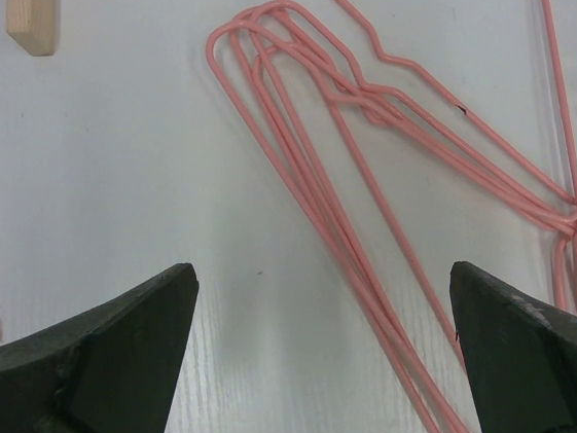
Q1. How far from the camera would you say the surface at column 520, row 35 is?
[A] 0.266 m
[B] 0.151 m
[C] 0.818 m
[D] 0.466 m
A1. [A] 0.266 m

Q2. What's the straight distance from the surface at column 520, row 35 over to the surface at column 284, row 4?
[A] 0.244 m
[B] 0.148 m
[C] 0.401 m
A2. [B] 0.148 m

Q3. How far is the surface at column 50, row 300 from me, looking through this camera?
[A] 0.572 m
[B] 0.237 m
[C] 0.368 m
A3. [B] 0.237 m

